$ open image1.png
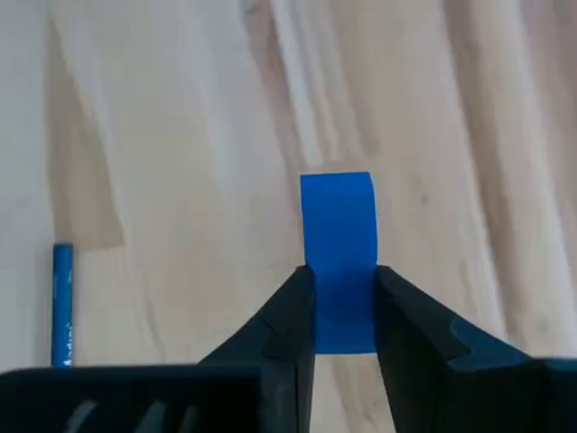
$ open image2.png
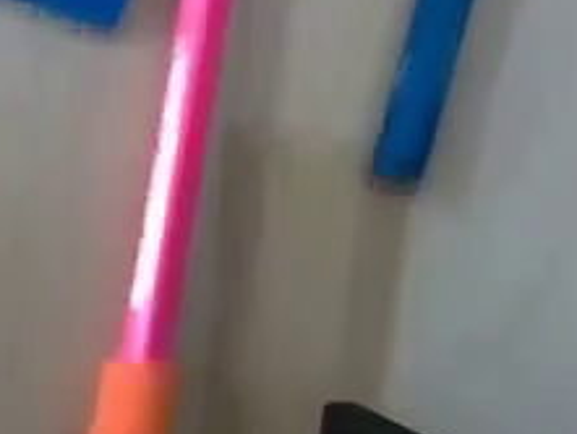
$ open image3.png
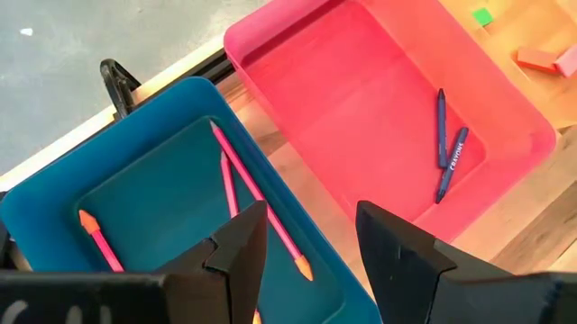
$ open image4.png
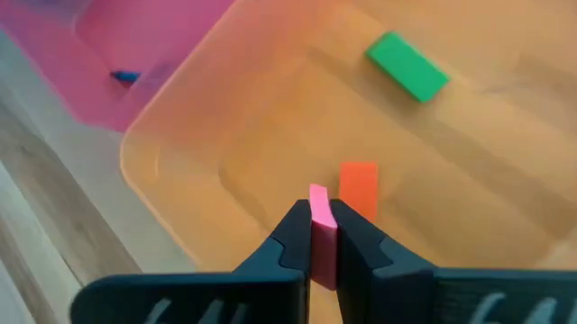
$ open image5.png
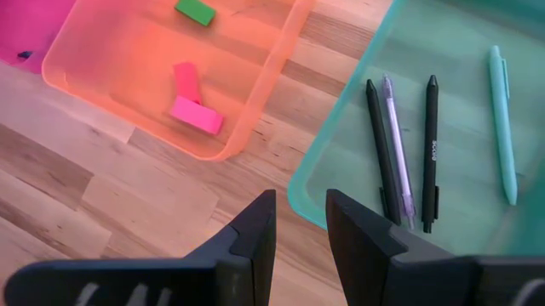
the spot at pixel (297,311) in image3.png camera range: 28 centimeters.
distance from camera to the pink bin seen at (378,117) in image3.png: 31 centimeters.
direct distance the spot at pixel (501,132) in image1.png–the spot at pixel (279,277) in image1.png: 14 centimeters.
